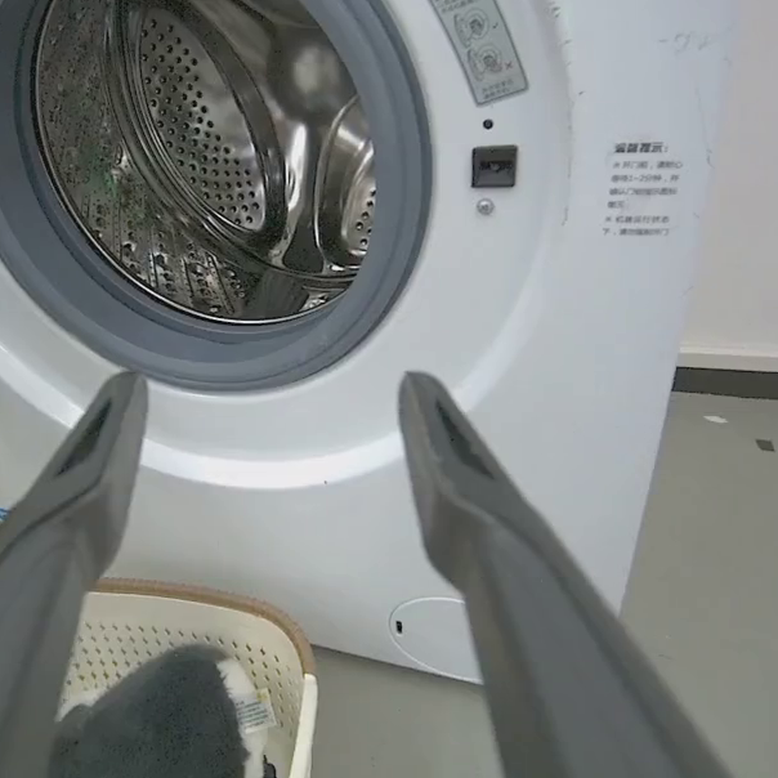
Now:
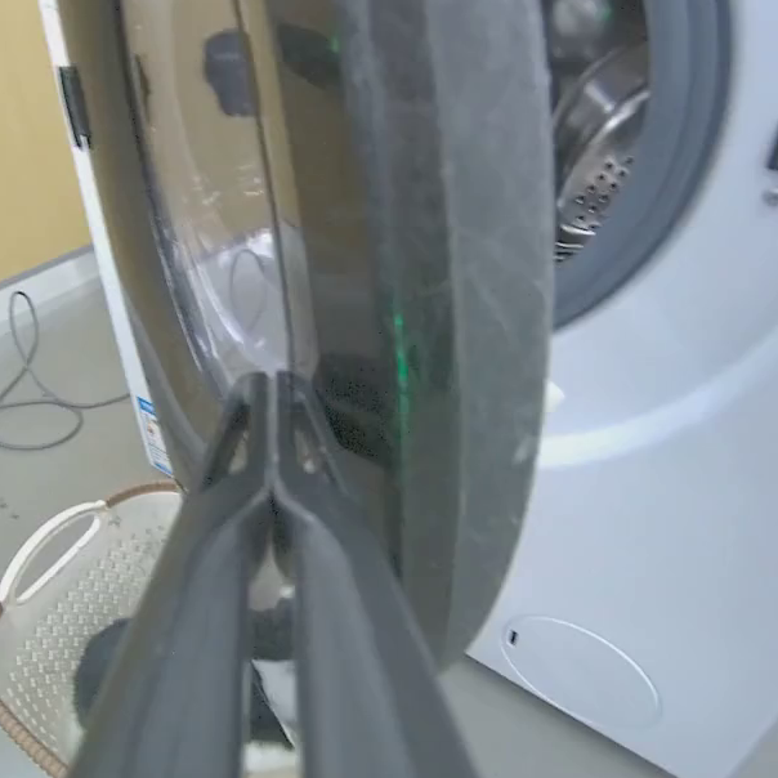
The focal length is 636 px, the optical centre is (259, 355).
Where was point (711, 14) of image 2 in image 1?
[400, 77]
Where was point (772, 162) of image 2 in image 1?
[474, 182]
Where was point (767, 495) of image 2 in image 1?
[549, 439]
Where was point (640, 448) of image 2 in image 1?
hidden
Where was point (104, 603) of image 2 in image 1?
hidden
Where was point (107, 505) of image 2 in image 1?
out of view
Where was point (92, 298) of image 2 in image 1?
out of view
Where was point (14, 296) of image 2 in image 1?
out of view
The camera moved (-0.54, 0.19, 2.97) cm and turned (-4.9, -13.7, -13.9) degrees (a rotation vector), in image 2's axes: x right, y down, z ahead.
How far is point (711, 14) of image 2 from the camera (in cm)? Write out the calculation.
Same point in image 1: (400, 77)
Lens distortion: too large to triangulate
Estimated depth ≈ 25.7 cm
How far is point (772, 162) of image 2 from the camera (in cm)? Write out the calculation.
Same point in image 1: (474, 182)
Lens distortion: too large to triangulate
Estimated depth ≈ 26.8 cm
